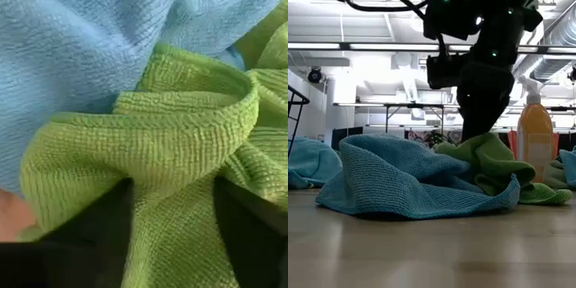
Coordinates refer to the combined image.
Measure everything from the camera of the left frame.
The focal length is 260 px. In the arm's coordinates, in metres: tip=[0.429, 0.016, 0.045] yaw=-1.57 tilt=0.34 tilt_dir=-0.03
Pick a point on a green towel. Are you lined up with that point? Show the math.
Green towel: pixel (276, 137)
Where the gripper would land: (177, 188)
Gap right in the image ≈ 0.042 m
Gap up in the image ≈ 0.021 m
Image right, in the arm's axes = (cos(yaw), sin(yaw)) = (cos(-1.57), sin(-1.57)) = (0.001, -1.000)
Image up, in the arm's axes = (-sin(yaw), cos(yaw)) = (1.000, 0.001)
Move = gap right × image right + gap up × image up = 0.042 × (0.001, -1.000) + 0.021 × (1.000, 0.001) = (0.021, -0.042) m
New position = tip + move = (0.429, 0.016) + (0.021, -0.042) = (0.450, -0.026) m
Length of the move = √(0.021² + (-0.042)²) = 0.047 m
Lined up (within 0.02 m)? 0.047 ≥ 0.02, so no
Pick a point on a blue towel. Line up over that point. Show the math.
Blue towel: pixel (12, 72)
Where the gripper would land: (177, 188)
Gap right in the image ≈ -0.063 m
Gap up in the image ≈ 0.045 m
Image right, in the arm's axes = (cos(yaw), sin(yaw)) = (cos(-1.57), sin(-1.57)) = (0.001, -1.000)
Image up, in the arm's axes = (-sin(yaw), cos(yaw)) = (1.000, 0.001)
Move = gap right × image right + gap up × image up = -0.063 × (0.001, -1.000) + 0.045 × (1.000, 0.001) = (0.045, 0.063) m
New position = tip + move = (0.429, 0.016) + (0.045, 0.063) = (0.474, 0.079) m
Length of the move = √(0.045² + 0.063²) = 0.077 m
Lined up before moving (within 0.02 m)? 0.077 ≥ 0.02, so no
